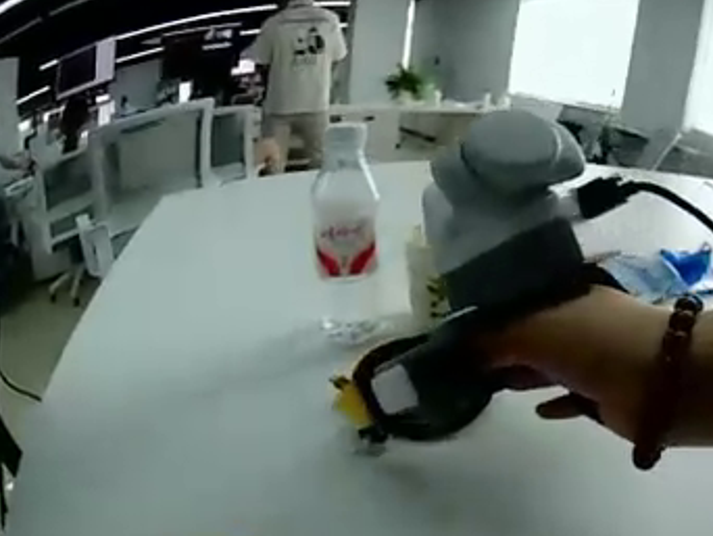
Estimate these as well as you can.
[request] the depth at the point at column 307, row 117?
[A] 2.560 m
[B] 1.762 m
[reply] A
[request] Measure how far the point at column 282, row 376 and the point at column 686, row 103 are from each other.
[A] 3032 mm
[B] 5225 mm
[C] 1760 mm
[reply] A
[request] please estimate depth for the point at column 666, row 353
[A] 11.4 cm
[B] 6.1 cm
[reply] A
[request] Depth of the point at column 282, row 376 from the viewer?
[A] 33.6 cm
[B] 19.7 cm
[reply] A
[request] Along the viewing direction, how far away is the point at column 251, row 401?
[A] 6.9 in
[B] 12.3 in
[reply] B
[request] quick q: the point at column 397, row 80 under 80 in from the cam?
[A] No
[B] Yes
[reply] A
